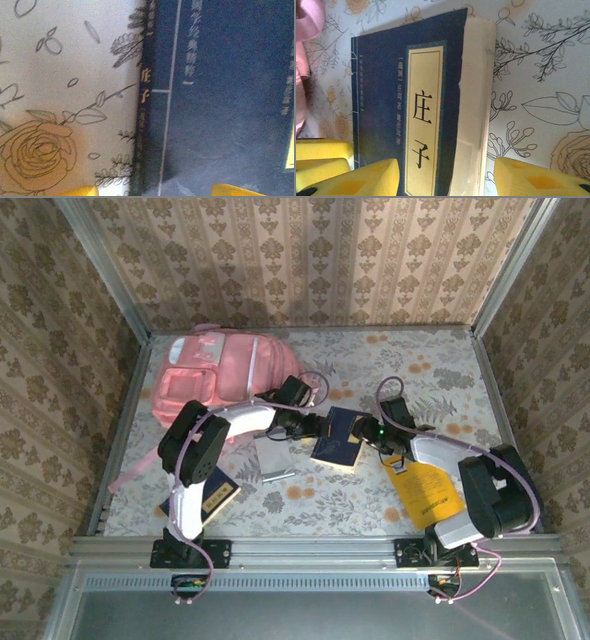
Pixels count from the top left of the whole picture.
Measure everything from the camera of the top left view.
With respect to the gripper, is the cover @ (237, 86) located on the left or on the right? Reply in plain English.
The cover @ (237, 86)? right.

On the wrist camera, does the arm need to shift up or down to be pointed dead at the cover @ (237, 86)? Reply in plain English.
Move up in the image.

